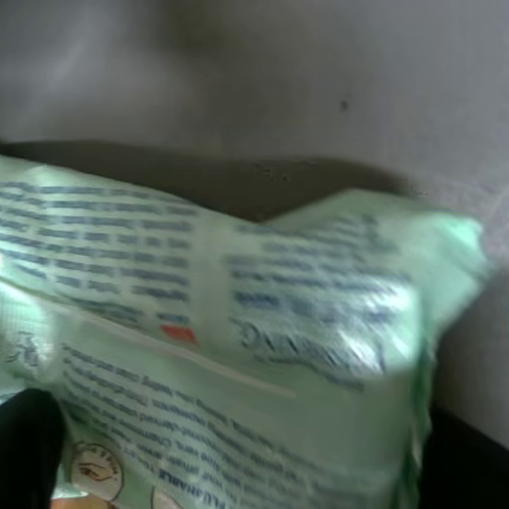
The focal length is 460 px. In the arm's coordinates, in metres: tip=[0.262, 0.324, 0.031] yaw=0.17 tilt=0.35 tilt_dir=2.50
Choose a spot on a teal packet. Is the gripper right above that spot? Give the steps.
Teal packet: pixel (222, 337)
Spot straight below the gripper: (225, 417)
Offset right in the image ≈ 0.000 m
Offset up in the image ≈ 0.019 m
Image right, in the arm's axes = (cos(yaw), sin(yaw)) = (cos(0.17), sin(0.17)) = (0.986, 0.169)
Image up, in the arm's axes = (-sin(yaw), cos(yaw)) = (-0.169, 0.986)
Move = offset right × image right + offset up × image up = 0.000 × (0.986, 0.169) + 0.019 × (-0.169, 0.986) = (-0.003, 0.019) m
Target = tip + move = (0.262, 0.324) + (-0.003, 0.019) = (0.259, 0.343) m
Length of the move = √((-0.003)² + 0.019²) = 0.019 m
Lined up (within 0.02 m)? 0.019 < 0.02, so yes
